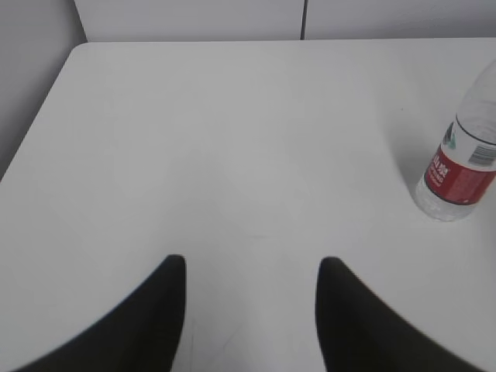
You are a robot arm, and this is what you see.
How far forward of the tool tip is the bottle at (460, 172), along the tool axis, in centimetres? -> 24.5 cm
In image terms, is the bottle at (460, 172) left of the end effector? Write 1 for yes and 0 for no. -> 0
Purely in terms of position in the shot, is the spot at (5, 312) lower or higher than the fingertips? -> lower
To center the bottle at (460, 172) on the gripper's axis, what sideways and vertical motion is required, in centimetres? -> right by 20.0 cm, then down by 5.9 cm
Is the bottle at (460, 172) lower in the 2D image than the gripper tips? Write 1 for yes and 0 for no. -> 0
